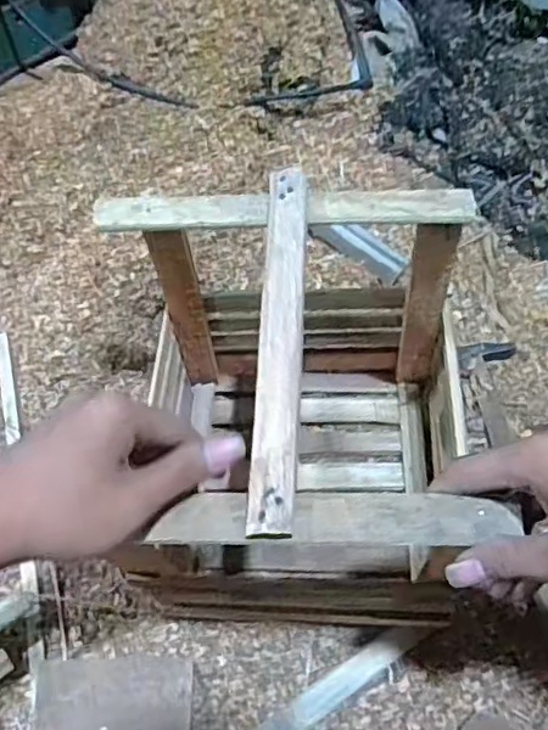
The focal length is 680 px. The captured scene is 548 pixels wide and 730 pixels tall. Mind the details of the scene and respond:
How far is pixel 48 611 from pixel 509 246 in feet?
1.961

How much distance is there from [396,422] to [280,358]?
30.0 cm

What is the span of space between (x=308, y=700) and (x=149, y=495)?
0.317m

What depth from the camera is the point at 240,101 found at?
2.436 feet

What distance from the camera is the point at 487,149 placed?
74.5 cm

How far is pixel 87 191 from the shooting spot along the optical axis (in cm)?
73.3

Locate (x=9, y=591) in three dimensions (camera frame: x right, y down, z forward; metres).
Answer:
(-0.230, 0.198, 0.580)

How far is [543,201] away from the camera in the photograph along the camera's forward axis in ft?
2.447

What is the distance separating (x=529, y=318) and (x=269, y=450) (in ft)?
1.513

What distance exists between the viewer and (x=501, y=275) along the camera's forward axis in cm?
74.7

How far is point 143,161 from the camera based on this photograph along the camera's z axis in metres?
0.736

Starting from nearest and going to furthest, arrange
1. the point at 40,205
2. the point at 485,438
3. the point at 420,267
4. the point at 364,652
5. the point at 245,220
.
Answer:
1. the point at 245,220
2. the point at 420,267
3. the point at 364,652
4. the point at 485,438
5. the point at 40,205

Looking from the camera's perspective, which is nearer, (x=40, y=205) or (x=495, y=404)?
(x=495, y=404)

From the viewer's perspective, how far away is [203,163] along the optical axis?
0.725 m

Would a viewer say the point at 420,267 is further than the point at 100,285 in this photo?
No

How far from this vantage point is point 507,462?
1.096 feet

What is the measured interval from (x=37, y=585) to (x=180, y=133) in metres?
0.482

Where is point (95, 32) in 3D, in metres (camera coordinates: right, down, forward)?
(-0.200, -0.372, 0.762)

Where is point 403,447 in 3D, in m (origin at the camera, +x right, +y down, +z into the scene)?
(0.123, 0.078, 0.643)

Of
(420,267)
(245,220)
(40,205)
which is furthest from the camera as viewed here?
(40,205)

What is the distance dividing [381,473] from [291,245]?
0.289m

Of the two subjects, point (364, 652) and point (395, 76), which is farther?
point (395, 76)

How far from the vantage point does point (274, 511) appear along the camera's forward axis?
1.126 ft
